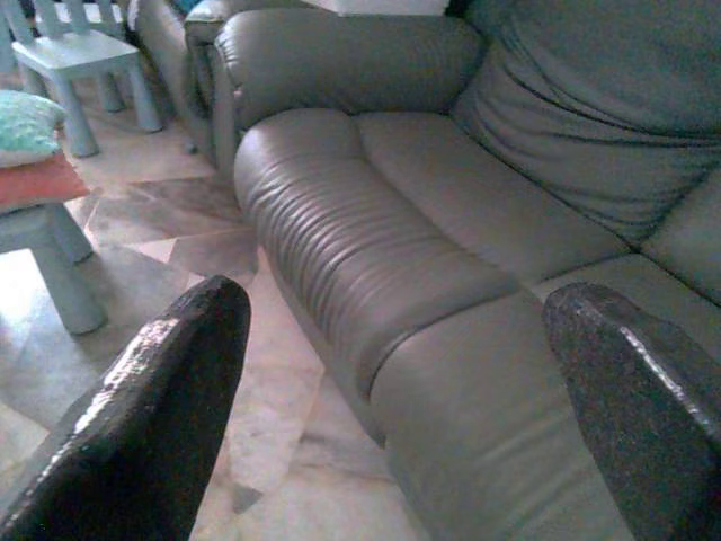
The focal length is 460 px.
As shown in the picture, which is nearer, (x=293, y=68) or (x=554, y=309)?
(x=554, y=309)

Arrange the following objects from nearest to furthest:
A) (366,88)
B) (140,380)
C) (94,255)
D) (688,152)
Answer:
(140,380) → (688,152) → (366,88) → (94,255)

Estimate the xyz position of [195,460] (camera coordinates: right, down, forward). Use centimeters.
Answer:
(-2.6, 3.1, 7.3)

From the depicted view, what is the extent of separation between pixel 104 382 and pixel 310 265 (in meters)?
0.650

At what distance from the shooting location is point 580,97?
0.907 meters

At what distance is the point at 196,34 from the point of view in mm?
1107

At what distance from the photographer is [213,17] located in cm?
101.4

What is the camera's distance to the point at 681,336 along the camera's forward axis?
7.2 cm

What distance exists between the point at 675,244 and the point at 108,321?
123.9cm

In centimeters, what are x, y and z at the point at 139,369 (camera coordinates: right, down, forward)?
(-3.1, 1.5, 6.4)

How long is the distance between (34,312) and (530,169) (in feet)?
4.001

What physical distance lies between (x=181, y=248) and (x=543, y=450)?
45.04 inches

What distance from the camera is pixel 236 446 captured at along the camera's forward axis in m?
0.910

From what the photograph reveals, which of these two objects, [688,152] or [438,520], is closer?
[438,520]

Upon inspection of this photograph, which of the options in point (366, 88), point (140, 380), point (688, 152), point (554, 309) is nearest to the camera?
point (140, 380)

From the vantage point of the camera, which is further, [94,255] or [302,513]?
[94,255]

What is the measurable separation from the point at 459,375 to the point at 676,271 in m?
0.551

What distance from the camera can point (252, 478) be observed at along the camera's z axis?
869 millimetres

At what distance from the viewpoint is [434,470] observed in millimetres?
524

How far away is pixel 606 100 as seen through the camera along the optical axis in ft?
2.881

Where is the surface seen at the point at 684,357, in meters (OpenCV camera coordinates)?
(0.048, 0.014, 0.067)

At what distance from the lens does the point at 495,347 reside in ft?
1.833

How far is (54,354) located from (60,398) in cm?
13.1
